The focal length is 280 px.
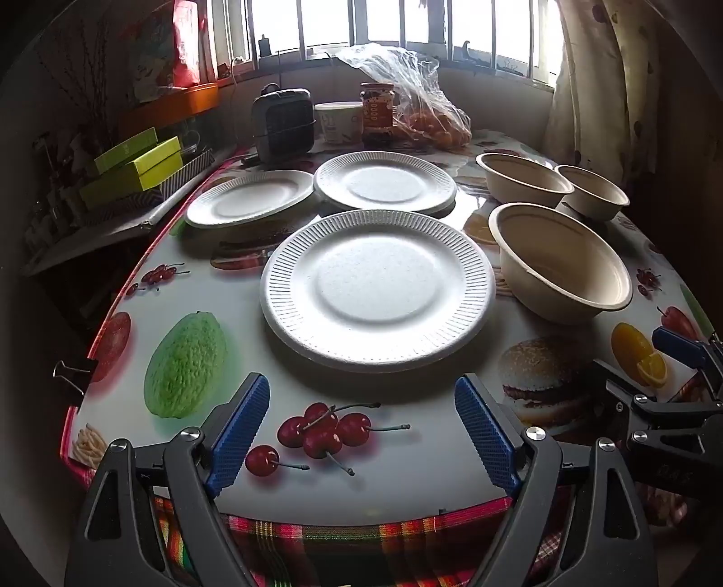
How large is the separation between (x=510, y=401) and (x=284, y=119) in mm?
496

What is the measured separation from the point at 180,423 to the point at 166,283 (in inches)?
6.05

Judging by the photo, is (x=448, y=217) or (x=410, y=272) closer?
(x=410, y=272)

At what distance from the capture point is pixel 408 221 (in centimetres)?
25.1

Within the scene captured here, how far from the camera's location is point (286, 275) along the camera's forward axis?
0.209 m

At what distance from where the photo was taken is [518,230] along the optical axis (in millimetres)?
206

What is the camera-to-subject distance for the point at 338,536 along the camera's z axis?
9.5 centimetres

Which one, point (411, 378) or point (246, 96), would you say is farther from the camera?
point (246, 96)

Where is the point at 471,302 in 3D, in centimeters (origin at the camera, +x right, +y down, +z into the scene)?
(7.5, 0.0, 17.6)

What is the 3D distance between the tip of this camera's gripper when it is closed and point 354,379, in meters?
0.025

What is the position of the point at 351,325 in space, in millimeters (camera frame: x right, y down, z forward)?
(-5, 14, 181)

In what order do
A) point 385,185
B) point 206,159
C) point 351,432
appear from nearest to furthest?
point 351,432 → point 385,185 → point 206,159

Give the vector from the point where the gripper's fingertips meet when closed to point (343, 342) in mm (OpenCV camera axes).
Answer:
(-10, -11, 35)

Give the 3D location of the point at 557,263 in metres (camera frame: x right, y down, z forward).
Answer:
(0.183, -0.037, 0.207)

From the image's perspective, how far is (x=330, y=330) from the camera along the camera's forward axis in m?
0.175

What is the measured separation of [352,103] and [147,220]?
18.32 inches

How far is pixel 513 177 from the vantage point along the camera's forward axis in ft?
1.031

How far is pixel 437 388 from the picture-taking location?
147 millimetres

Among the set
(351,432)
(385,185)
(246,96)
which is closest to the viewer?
(351,432)

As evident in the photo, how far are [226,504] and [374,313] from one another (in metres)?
0.150

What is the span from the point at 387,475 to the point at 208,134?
0.847 m

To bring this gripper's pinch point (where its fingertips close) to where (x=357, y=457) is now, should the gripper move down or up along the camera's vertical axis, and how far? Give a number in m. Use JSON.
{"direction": "down", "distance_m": 0.042}

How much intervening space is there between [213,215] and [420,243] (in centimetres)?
24.9

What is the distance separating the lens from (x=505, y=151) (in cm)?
49.1

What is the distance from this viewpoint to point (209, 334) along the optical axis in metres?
0.182

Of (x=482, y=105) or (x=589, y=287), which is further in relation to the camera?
(x=482, y=105)

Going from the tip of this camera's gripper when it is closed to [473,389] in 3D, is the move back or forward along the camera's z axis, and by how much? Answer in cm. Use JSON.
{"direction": "back", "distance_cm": 3.6}
